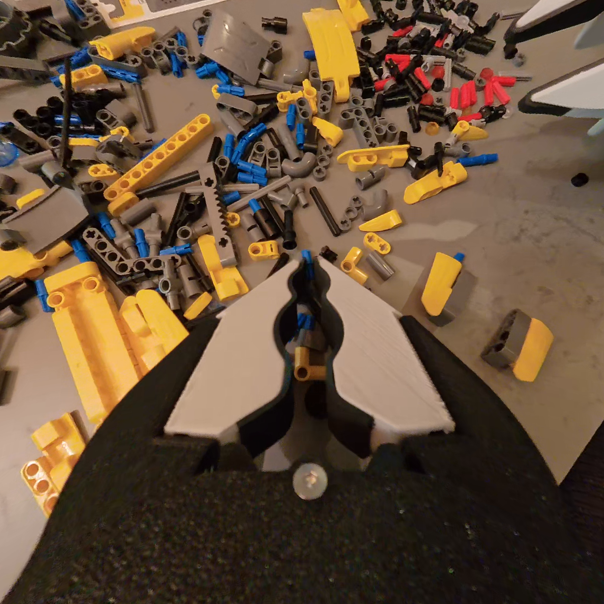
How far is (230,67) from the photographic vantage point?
0.17 metres

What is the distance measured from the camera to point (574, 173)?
0.18 metres

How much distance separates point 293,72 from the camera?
0.577 feet

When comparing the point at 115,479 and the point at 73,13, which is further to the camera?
the point at 73,13

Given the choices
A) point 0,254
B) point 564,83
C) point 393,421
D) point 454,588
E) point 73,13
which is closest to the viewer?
point 454,588

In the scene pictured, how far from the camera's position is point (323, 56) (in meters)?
0.17

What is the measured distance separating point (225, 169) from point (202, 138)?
0.101 feet

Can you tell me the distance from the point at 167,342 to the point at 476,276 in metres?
0.16

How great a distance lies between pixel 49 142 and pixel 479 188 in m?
0.24

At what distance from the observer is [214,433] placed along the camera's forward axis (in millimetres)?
65

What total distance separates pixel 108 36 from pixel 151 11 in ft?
0.14

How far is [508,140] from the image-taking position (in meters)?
0.18

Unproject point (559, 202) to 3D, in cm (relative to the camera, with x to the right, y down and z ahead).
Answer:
(15.5, -6.0, 17.2)

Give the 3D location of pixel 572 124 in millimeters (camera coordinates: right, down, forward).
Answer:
(177, -115, 184)

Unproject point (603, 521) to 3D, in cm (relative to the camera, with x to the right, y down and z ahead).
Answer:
(18.5, 13.4, 18.2)

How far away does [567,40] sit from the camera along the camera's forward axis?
0.649 ft

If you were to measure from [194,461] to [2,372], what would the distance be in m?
0.14

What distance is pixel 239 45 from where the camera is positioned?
0.17m

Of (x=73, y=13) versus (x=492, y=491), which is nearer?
(x=492, y=491)

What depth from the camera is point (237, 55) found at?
169 mm

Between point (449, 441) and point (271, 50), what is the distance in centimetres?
22.5

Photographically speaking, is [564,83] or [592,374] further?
[592,374]

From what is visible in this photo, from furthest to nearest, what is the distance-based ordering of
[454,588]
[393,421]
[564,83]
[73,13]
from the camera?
[73,13] → [564,83] → [393,421] → [454,588]
